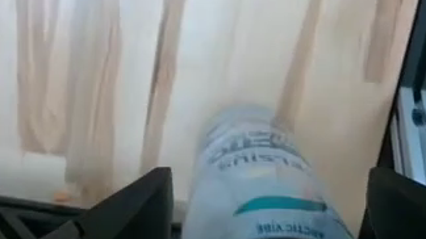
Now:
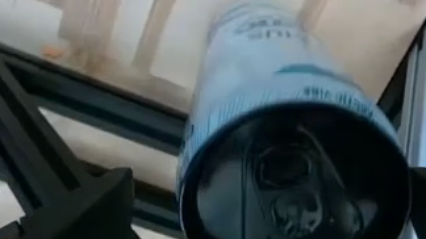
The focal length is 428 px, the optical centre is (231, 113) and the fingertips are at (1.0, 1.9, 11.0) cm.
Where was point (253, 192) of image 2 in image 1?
out of view
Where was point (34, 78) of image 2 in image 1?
[47, 225]
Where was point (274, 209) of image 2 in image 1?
out of view
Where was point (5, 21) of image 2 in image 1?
[17, 178]
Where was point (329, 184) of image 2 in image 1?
out of view
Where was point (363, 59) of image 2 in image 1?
[346, 143]
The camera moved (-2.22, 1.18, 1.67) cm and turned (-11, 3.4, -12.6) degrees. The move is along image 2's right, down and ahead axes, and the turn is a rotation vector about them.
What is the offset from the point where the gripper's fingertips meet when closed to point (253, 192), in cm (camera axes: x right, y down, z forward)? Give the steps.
Same point in image 1: out of view, so can't triangulate
Depth ≈ 11.5 cm
Right of the camera = (x - centre x) · depth / focal length = (253 - 231) · 11.5 / 428 = 0.6 cm
Down from the camera = (y - centre y) · depth / focal length = (192 - 113) · 11.5 / 428 = 2.1 cm
From the fingertips = (right, down, depth) - fingertips = (0.6, 2.1, 11.5) - (1.0, 1.9, 11.0) = (-0.4, 0.2, 0.5) cm
If I closed now, would that point be between the fingertips? yes
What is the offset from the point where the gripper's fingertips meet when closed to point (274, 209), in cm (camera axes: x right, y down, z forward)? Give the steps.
Same point in image 1: out of view, so can't triangulate
Depth ≈ 11.5 cm
Right of the camera = (x - centre x) · depth / focal length = (274 - 231) · 11.5 / 428 = 1.2 cm
Down from the camera = (y - centre y) · depth / focal length = (209 - 113) · 11.5 / 428 = 2.6 cm
From the fingertips = (right, down, depth) - fingertips = (1.2, 2.6, 11.5) - (1.0, 1.9, 11.0) = (0.2, 0.7, 0.5) cm
If I closed now, would that point be between the fingertips? yes
